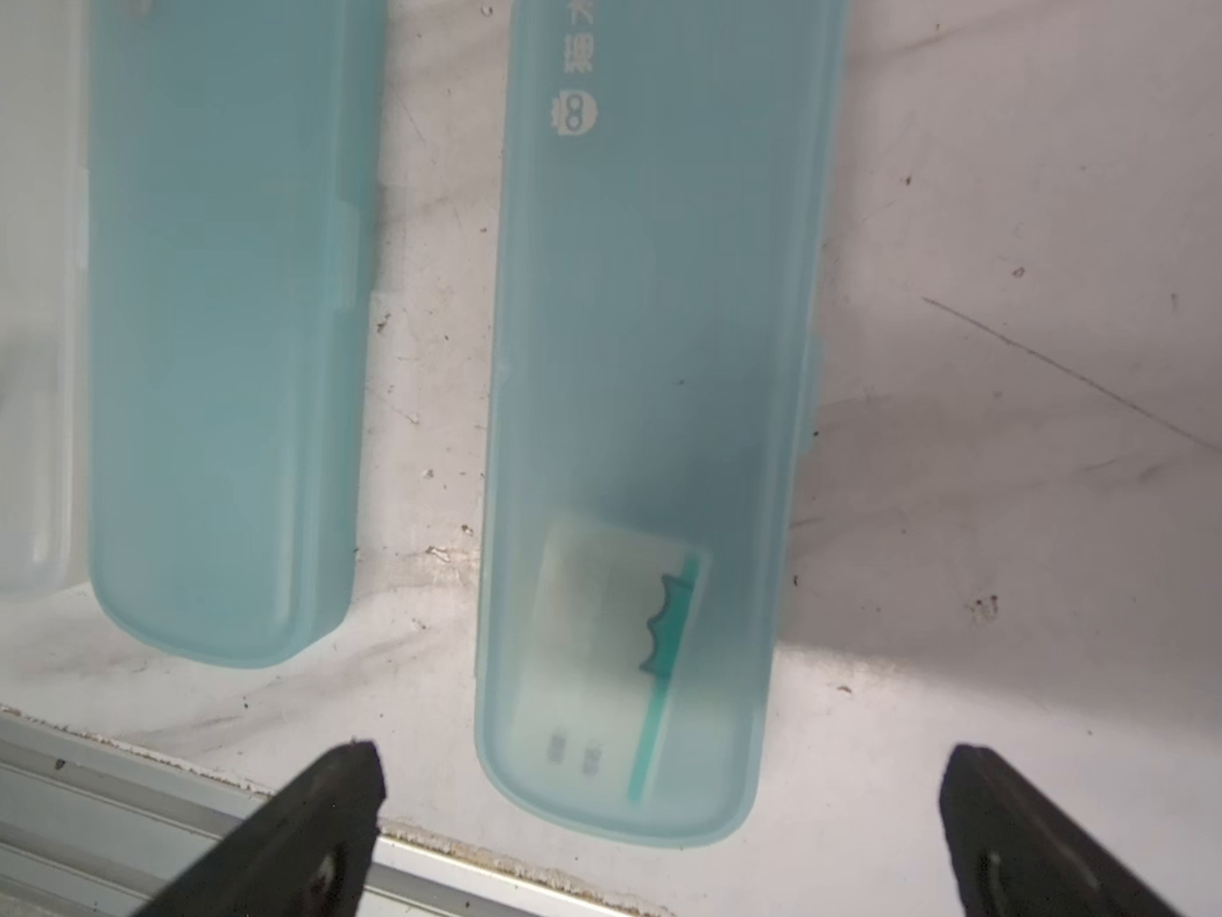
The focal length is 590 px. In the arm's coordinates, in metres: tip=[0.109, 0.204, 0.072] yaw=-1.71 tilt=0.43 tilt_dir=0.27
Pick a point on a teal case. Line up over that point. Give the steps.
Teal case: at (676, 63)
Going straight down, the gripper lands at: (713, 629)
Gap right in the picture: about -0.009 m
Gap up in the picture: about 0.126 m
Picture right, in the arm's axes = (cos(yaw), sin(yaw)) = (cos(-1.71), sin(-1.71)) = (-0.139, -0.990)
Picture up, in the arm's axes = (-sin(yaw), cos(yaw)) = (0.990, -0.139)
Move = gap right * picture right + gap up * picture up = -0.009 * (-0.139, -0.990) + 0.126 * (0.990, -0.139) = (0.126, -0.009) m
New position = tip + move = (0.109, 0.204) + (0.126, -0.009) = (0.235, 0.195) m
Length of the move = sqrt(0.126^2 + (-0.009)^2) = 0.126 m
Lined up to begin with (within 0.02 m)? 0.126 >= 0.02, so no
